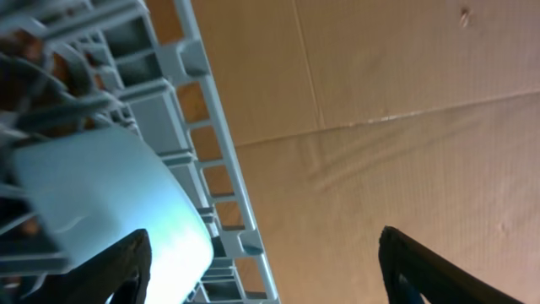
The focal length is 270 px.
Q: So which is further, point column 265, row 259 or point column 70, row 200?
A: Point column 265, row 259.
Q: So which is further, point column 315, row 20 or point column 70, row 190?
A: Point column 315, row 20.
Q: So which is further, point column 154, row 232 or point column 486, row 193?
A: Point column 486, row 193.
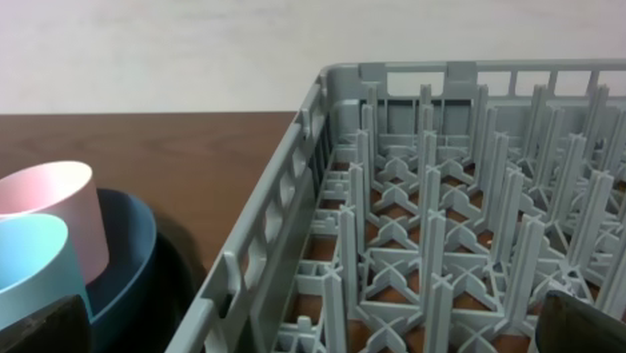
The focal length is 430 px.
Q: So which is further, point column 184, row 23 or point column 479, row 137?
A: Point column 184, row 23.
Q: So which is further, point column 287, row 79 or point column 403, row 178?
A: Point column 287, row 79.
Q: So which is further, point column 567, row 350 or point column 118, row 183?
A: Point column 118, row 183.
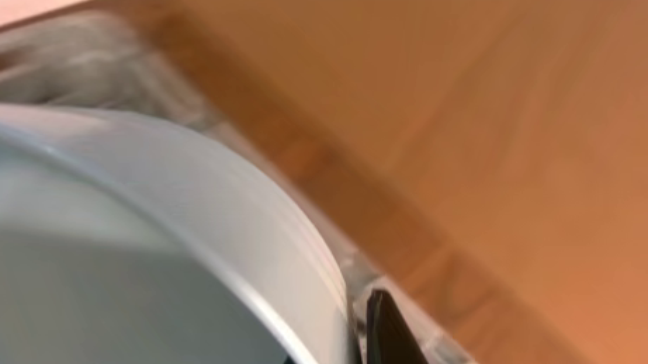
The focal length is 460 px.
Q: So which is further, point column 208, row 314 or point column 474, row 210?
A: Point column 474, row 210.
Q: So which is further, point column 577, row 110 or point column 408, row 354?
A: Point column 577, row 110.
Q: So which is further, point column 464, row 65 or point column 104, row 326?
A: Point column 464, row 65.
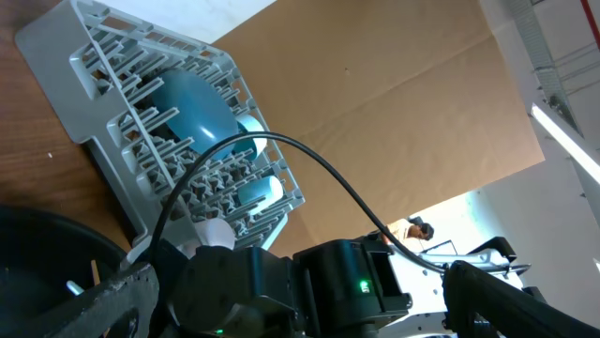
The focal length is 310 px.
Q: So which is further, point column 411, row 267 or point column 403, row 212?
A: Point column 403, row 212.
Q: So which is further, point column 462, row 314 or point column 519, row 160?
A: Point column 519, row 160.
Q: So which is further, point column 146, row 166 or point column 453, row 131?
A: Point column 453, row 131.
